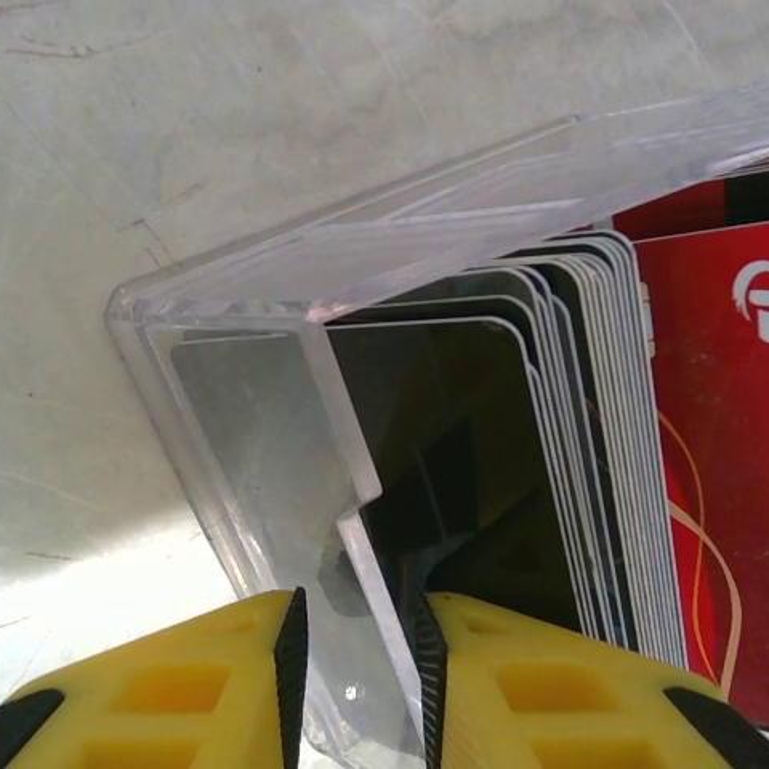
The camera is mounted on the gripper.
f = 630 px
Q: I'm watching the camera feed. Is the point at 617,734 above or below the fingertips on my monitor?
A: below
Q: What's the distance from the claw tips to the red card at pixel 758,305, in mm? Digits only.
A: 67
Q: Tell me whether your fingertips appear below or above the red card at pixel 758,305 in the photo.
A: below
